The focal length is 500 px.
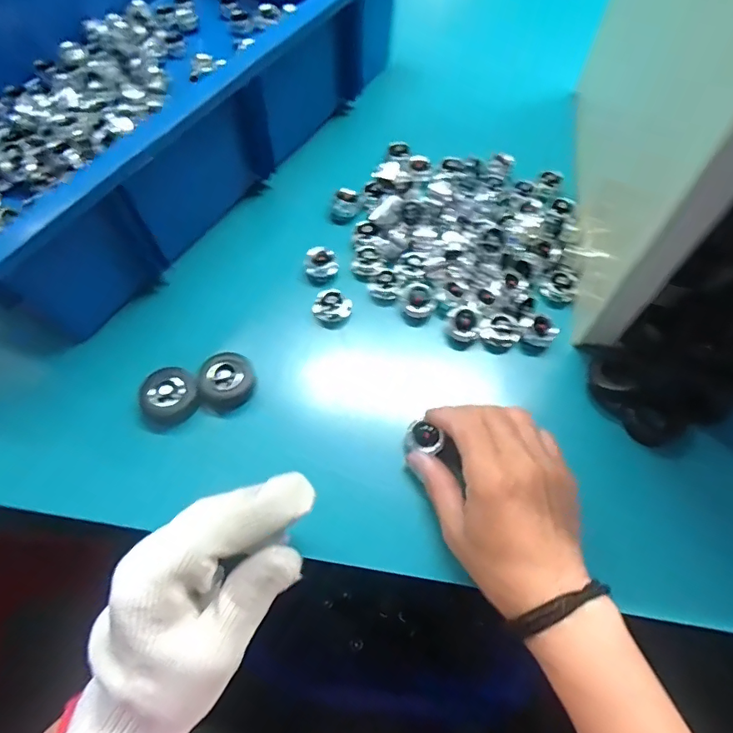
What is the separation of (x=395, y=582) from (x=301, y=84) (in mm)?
837

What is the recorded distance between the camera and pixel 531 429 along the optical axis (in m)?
0.297

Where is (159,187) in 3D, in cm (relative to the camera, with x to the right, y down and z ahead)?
(-14.4, -12.5, 34.7)

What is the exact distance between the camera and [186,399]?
1.096 feet

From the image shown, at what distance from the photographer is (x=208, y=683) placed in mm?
224

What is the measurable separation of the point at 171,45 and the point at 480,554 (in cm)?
58.9

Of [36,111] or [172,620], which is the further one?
[36,111]

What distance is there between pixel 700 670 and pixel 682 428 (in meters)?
0.914

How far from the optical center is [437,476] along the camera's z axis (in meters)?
0.301

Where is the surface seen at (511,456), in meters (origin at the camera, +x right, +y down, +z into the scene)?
(0.078, 0.048, 0.266)

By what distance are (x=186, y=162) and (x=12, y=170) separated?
0.191m

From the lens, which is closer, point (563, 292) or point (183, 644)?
point (183, 644)

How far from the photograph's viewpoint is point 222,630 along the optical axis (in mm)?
224

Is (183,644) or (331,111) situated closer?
(183,644)

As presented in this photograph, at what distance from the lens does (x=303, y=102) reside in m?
0.434

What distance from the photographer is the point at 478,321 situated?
1.204 feet

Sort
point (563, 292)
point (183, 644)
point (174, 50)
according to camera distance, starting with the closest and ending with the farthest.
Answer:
point (183, 644) < point (563, 292) < point (174, 50)

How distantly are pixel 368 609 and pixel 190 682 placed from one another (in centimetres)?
77.3

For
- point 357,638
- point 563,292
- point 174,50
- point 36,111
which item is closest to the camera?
point 563,292

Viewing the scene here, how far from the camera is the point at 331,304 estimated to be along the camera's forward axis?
370 millimetres

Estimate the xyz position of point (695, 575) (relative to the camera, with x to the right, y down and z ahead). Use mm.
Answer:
(262, 166, 396)

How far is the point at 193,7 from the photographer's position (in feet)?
1.890

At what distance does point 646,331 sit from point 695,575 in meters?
0.205
